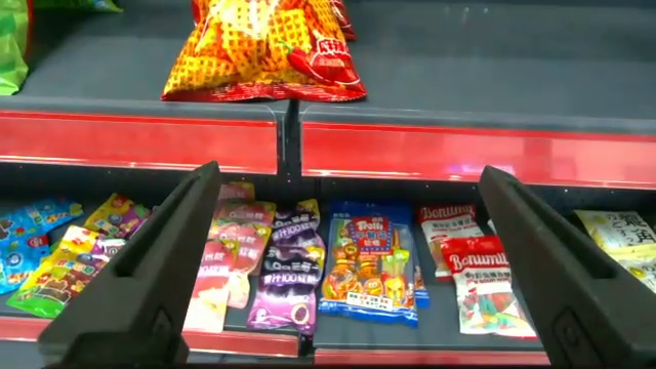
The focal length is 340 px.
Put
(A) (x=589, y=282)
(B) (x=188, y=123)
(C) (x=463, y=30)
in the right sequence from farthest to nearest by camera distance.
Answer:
(C) (x=463, y=30), (B) (x=188, y=123), (A) (x=589, y=282)

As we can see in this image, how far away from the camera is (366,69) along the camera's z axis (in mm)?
298

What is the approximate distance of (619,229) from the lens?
552 mm

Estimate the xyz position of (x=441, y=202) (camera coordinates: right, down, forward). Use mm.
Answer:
(224, 27, 658)

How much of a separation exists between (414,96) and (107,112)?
229 mm

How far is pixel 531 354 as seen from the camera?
1.598 feet

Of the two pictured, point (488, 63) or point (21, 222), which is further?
point (21, 222)

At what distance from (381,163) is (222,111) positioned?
0.391ft

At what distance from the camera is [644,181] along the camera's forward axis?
9.99 inches

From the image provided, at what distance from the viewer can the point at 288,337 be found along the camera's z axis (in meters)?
0.49

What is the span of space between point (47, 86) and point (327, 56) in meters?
0.21

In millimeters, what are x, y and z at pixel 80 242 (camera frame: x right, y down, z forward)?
(-428, 93, 574)

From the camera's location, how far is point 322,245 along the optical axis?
0.59m

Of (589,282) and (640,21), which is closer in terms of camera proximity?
(589,282)

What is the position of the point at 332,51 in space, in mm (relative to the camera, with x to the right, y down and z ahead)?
(4, -96, 234)

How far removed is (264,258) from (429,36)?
0.41 meters

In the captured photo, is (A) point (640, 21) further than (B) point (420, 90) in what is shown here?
Yes

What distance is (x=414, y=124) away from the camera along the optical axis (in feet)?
0.78

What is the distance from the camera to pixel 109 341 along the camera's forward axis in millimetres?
64

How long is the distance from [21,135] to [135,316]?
0.27 meters

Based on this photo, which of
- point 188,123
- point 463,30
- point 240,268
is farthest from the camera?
point 240,268

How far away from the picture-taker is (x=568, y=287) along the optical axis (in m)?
0.08

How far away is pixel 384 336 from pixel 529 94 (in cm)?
38.3
